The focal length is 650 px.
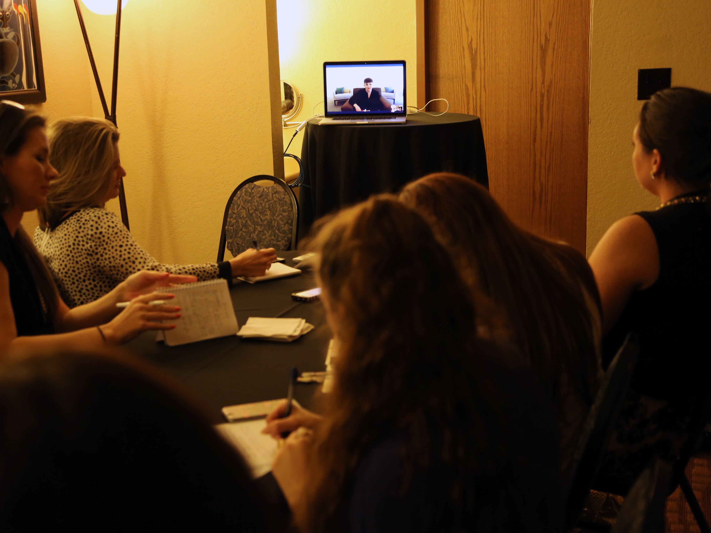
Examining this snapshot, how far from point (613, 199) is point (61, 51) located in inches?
130

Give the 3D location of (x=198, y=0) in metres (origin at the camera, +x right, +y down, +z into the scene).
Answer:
(-0.90, -1.53, 3.70)

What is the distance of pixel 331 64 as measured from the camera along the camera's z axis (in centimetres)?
364

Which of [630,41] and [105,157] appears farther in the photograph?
[630,41]

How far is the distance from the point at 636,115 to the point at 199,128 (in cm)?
247

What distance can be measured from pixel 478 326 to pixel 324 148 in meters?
2.65

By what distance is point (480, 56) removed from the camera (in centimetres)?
433

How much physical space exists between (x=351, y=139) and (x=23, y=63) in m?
1.85

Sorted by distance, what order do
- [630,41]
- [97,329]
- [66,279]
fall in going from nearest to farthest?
1. [97,329]
2. [66,279]
3. [630,41]

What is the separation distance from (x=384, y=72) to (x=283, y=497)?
301 cm

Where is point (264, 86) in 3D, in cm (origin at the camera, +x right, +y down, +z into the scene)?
(-53, -104, 373)

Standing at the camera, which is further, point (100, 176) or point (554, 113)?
point (554, 113)

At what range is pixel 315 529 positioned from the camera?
0.80 metres

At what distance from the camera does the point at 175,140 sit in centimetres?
396

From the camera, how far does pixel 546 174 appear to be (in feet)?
14.1

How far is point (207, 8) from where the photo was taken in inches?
145

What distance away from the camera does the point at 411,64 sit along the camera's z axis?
477cm

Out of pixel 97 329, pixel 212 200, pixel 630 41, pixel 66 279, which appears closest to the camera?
pixel 97 329

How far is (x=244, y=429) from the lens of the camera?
1.25 m

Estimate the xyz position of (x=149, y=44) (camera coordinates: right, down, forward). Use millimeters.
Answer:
(-1233, -1329, 3849)

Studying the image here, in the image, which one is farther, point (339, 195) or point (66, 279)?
point (339, 195)

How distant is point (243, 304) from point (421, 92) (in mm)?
2850

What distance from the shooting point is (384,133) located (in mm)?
3435
